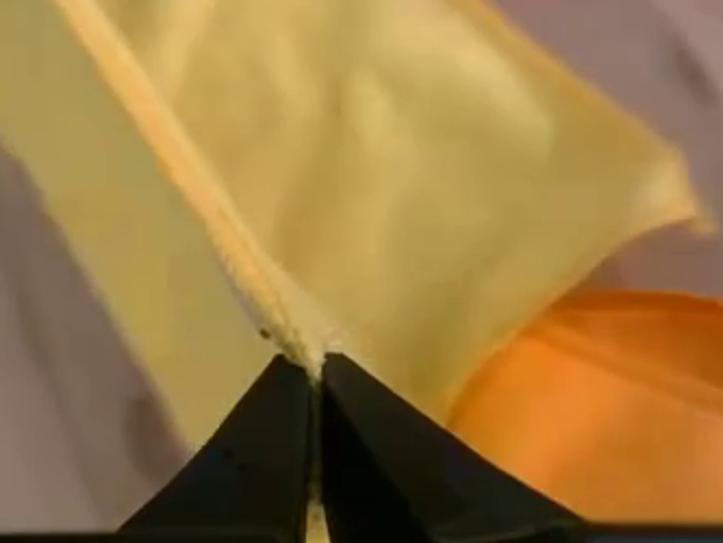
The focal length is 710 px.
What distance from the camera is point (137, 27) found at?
22.1cm

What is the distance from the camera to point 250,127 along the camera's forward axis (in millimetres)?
213

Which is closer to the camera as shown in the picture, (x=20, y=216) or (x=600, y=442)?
(x=600, y=442)

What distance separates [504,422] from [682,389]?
0.038m

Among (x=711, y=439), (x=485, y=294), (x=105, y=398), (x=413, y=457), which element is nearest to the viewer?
(x=413, y=457)

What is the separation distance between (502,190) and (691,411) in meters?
0.070

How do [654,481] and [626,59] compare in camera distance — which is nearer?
[654,481]

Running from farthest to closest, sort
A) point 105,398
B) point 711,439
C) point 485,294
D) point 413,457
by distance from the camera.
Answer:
point 105,398 > point 485,294 > point 711,439 > point 413,457

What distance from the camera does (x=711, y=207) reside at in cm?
19.3

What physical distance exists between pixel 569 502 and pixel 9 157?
227 mm

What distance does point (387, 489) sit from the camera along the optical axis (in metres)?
0.067

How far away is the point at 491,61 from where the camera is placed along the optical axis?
20.2cm

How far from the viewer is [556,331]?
0.568 feet

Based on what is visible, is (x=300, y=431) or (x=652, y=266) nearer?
(x=300, y=431)

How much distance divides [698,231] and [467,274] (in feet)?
0.193

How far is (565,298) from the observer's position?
0.183 m

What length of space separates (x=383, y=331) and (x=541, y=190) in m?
0.055

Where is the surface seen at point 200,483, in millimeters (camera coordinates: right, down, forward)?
(-15, 20, 65)

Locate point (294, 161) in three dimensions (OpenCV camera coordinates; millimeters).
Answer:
(-21, -33, 209)

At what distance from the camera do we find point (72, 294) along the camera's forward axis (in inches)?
9.60

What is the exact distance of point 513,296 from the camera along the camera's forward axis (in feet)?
0.593

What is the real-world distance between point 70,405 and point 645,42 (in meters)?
0.213

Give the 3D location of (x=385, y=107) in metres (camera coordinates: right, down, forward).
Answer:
(0.006, -0.047, 0.206)
